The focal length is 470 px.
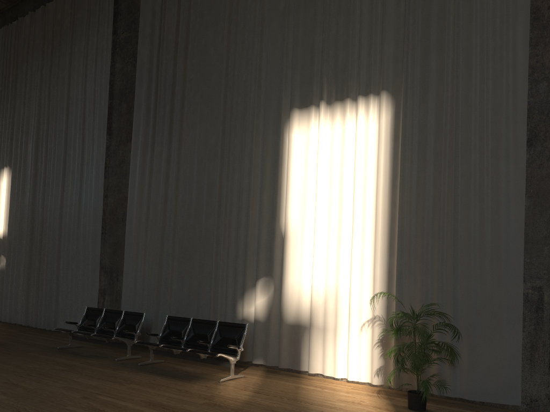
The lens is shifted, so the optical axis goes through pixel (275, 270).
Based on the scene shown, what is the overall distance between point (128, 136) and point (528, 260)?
8529mm

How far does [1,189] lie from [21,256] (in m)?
2.31

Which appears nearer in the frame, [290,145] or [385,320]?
[385,320]

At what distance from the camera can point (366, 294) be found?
7.08 m

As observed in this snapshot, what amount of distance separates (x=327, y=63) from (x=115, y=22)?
631 cm

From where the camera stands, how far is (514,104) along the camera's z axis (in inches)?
240

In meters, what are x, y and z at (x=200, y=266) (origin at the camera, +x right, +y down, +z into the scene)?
(-1.44, -0.07, 9.04)

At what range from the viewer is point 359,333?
23.4ft

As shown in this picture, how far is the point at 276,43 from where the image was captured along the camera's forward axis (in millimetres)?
8263

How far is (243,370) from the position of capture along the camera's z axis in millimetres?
7929

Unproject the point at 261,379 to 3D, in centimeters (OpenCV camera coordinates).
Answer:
(-20, 169, 729)

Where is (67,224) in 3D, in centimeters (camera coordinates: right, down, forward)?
(-506, -110, 1151)

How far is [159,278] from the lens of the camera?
9612 millimetres

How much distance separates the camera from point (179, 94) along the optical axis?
953 cm

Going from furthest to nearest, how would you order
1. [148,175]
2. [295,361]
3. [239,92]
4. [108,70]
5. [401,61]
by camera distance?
[108,70], [148,175], [239,92], [295,361], [401,61]

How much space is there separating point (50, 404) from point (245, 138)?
5416 mm

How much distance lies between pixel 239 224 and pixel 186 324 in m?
2.00

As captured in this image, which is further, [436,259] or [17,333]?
[17,333]

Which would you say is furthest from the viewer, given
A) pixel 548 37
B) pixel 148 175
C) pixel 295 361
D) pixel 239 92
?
pixel 148 175

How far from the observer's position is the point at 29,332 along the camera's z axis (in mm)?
11566

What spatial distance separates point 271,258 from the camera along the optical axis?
317 inches

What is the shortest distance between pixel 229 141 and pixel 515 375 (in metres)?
6.05
